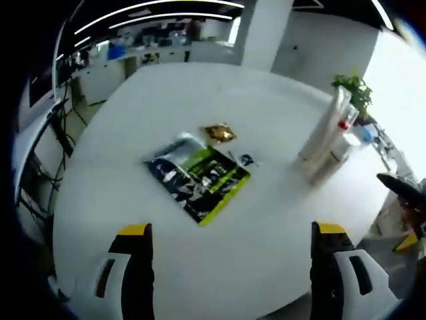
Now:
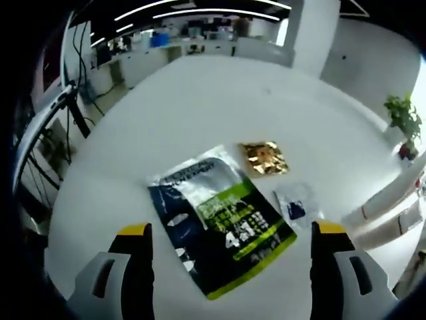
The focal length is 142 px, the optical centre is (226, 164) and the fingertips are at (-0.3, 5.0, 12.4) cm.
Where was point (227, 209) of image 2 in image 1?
[200, 164]
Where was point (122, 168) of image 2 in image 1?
[117, 155]
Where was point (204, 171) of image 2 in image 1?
[180, 146]
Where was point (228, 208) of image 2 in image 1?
[200, 163]
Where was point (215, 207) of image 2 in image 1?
[192, 164]
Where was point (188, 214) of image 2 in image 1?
[176, 171]
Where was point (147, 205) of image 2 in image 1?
[144, 173]
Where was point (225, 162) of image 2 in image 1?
[193, 139]
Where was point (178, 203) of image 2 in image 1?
[167, 166]
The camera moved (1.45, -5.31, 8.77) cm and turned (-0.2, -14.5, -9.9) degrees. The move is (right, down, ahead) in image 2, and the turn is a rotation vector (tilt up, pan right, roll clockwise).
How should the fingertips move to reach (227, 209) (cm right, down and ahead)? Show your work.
Same point in image 1: (200, 164)
Lens distortion: small
Corrected for the turn = (200, 164) rotated by (0.2, 14.5, 9.9) degrees = (236, 162)
Parallax in y = 162 - 209 = -47 px
Pixels from centre = 162 - 164 = -2 px
Depth = (focal length * move down - pixels from centre * move ahead) / parallax = (142 * (-5.31) - (-2) * 8.77) / (-47) = (-754.02 - (-17.54)) / (-47) = -736.48 / (-47) = 15.7 cm
Right of the camera: about 0.0 cm
Down from the camera: about 5.2 cm
From the fingertips = (right, down, depth) - fingertips = (0.0, 5.2, 15.7) - (-0.3, 5.0, 12.4) = (0.3, 0.2, 3.3) cm
Between the fingers? no
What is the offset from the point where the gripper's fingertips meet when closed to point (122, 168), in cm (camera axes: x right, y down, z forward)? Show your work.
Same point in image 1: (117, 155)
Lens distortion: too large to triangulate
Depth by eye: about 16.8 cm
Right of the camera: about -15.5 cm
Down from the camera: about 0.6 cm
From the fingertips = (right, down, depth) - fingertips = (-15.5, 0.6, 16.8) - (-0.3, 5.0, 12.4) = (-15.2, -4.4, 4.4) cm
Between the fingers? no
